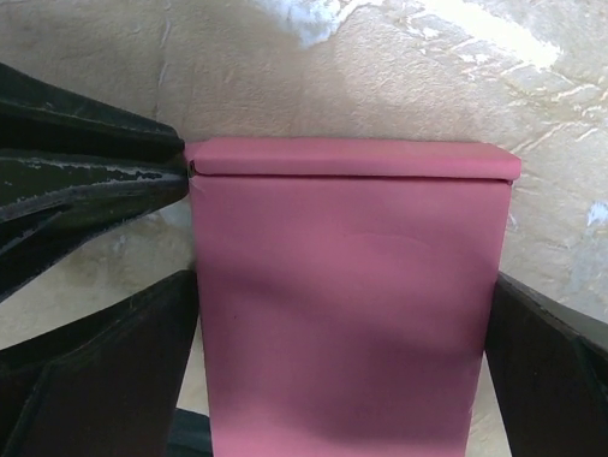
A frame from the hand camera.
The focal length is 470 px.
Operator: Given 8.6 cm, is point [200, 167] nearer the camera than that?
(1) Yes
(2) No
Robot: 2
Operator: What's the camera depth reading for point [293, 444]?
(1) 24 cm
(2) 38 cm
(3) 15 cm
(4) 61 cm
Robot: 3
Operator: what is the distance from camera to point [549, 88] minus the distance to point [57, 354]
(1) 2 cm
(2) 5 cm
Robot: 2
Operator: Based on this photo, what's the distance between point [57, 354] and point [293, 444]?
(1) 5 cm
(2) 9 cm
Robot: 2
